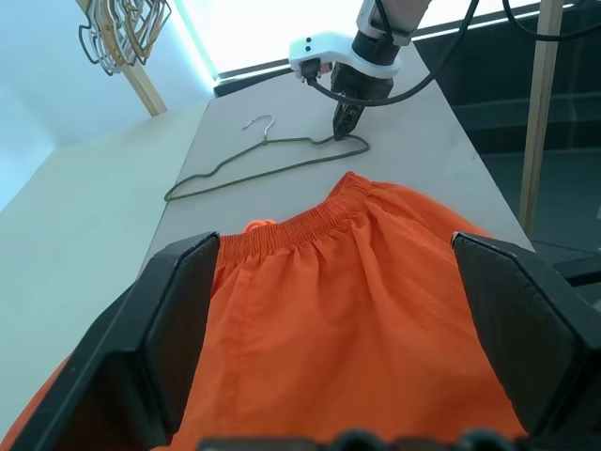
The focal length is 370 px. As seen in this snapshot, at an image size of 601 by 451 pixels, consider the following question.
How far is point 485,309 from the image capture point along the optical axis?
86mm

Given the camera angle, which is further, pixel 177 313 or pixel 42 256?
pixel 42 256

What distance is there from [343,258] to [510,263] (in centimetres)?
22.9

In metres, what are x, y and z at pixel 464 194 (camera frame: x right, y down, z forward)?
(0.152, -0.031, 0.343)

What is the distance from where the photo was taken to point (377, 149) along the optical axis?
1.444 ft

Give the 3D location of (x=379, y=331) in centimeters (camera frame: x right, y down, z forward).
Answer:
(5.4, 7.1, 25.1)

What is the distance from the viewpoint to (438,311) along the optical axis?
0.788 feet

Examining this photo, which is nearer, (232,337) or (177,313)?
(177,313)

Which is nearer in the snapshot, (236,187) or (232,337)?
(232,337)

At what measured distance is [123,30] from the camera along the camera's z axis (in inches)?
26.41

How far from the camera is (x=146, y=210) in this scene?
0.534m

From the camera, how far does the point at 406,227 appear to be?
0.300m

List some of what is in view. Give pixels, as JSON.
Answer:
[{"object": "wire hanger", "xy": [272, 162]}]

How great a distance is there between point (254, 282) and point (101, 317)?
24.3 cm

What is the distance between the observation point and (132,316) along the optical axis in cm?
6.4

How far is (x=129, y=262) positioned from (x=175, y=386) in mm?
432

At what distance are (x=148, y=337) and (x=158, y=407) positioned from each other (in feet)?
0.050

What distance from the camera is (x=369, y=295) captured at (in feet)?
0.899
